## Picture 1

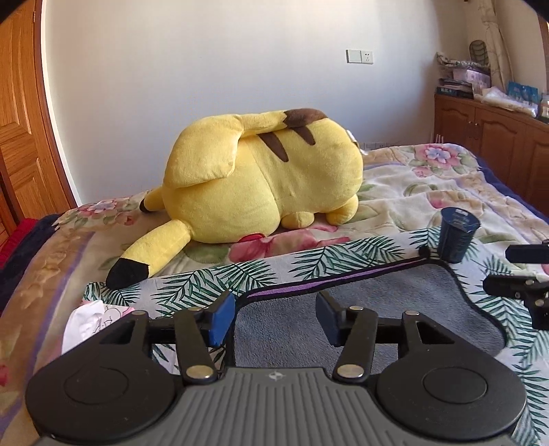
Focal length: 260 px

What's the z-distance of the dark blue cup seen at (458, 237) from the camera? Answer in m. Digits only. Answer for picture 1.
0.277
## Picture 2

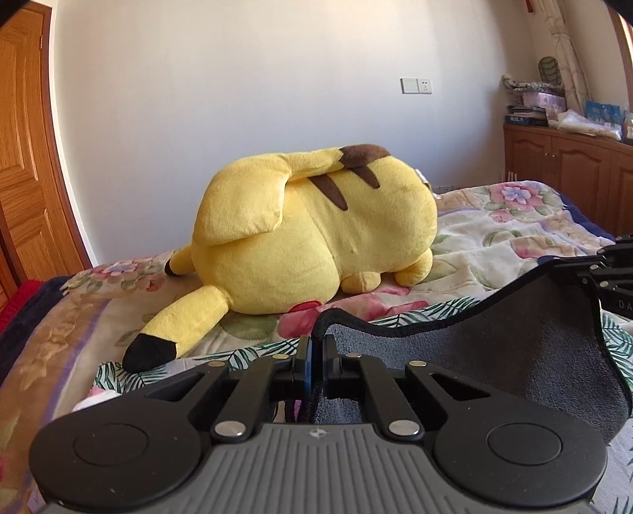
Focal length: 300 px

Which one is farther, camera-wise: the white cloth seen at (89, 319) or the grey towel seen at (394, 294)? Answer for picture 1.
grey towel
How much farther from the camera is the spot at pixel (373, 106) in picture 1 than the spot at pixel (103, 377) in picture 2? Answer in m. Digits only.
0.981
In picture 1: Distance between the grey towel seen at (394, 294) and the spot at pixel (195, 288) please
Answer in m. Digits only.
0.246
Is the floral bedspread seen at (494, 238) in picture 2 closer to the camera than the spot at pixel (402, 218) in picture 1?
No.
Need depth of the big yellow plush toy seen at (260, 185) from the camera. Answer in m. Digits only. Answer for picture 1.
0.400
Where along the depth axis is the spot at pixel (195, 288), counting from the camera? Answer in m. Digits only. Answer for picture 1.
0.317
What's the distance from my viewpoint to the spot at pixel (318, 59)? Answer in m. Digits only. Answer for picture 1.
1.081
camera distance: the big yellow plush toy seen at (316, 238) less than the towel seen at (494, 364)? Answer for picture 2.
No.
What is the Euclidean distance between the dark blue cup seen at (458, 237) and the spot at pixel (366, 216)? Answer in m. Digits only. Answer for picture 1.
0.203
